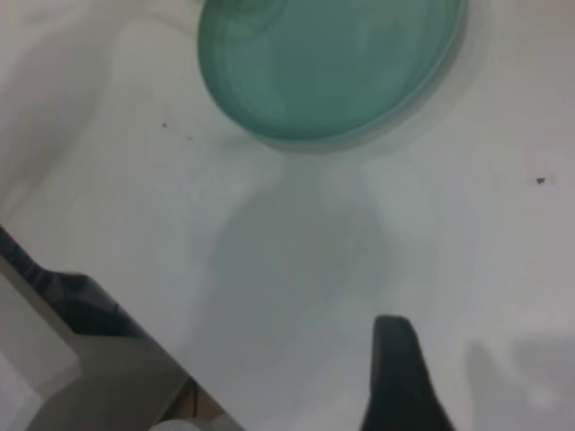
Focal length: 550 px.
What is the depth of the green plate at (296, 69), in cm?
40.5
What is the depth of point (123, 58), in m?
0.490
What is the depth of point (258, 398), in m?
0.369
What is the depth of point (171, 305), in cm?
41.1
